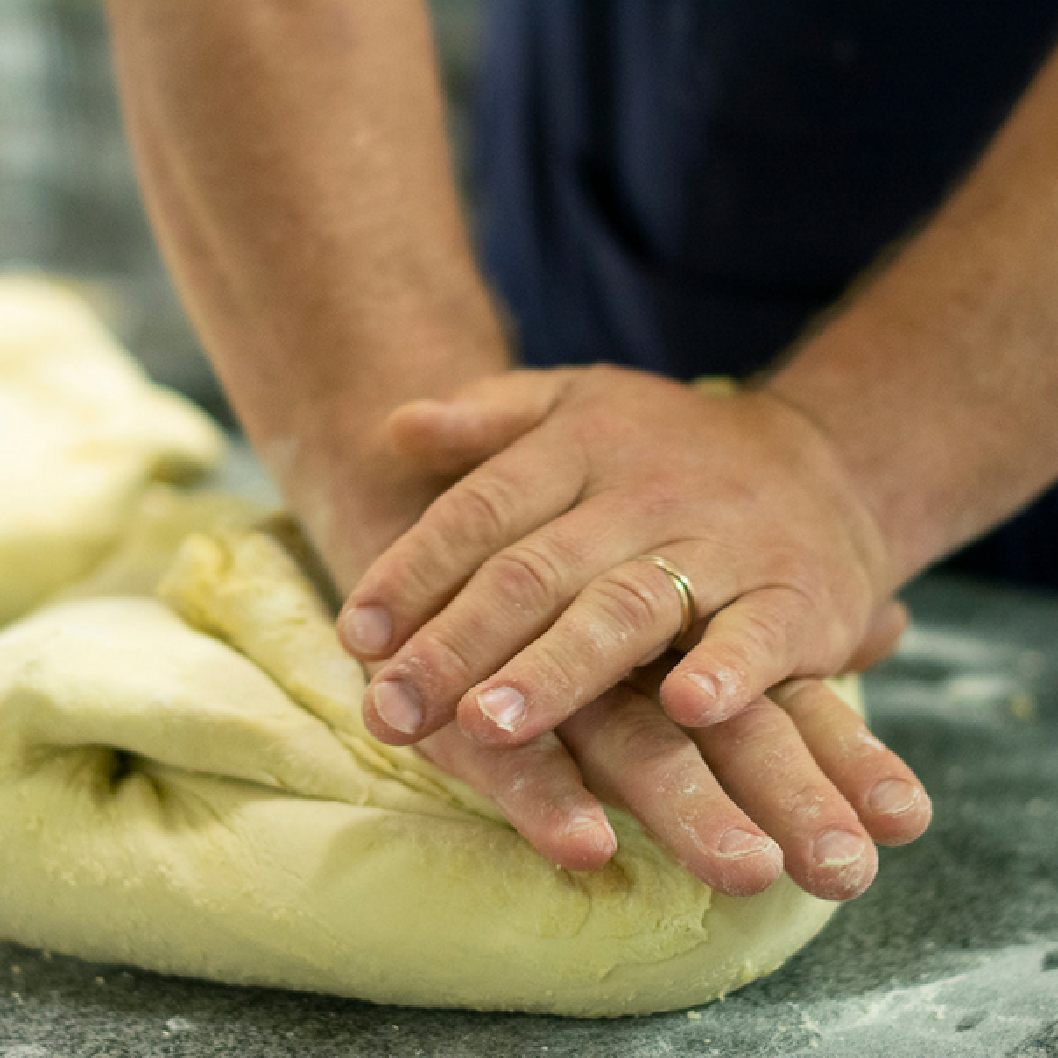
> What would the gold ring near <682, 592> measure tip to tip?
2.0 cm
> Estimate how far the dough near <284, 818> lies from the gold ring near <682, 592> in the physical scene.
10.3 cm
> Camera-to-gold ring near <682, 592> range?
36.2 cm
